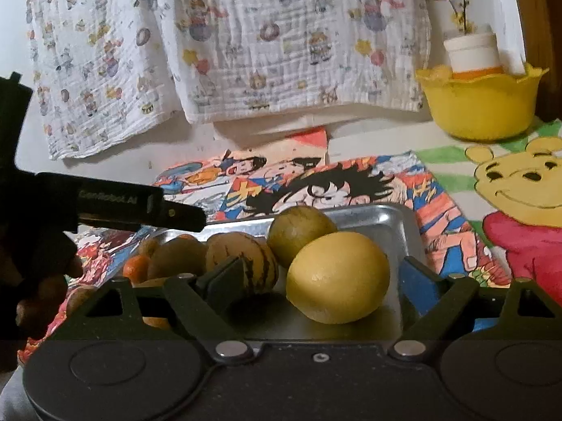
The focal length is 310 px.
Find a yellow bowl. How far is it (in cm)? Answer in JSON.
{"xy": [490, 106], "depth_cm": 34.1}
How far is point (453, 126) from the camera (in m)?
0.400
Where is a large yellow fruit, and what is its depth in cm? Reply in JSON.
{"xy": [339, 279], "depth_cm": 15.7}
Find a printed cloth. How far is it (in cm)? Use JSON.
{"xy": [219, 13], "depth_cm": 45.6}
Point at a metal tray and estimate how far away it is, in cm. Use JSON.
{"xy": [262, 317], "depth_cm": 19.5}
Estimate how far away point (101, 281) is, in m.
0.276
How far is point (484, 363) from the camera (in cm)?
4.6
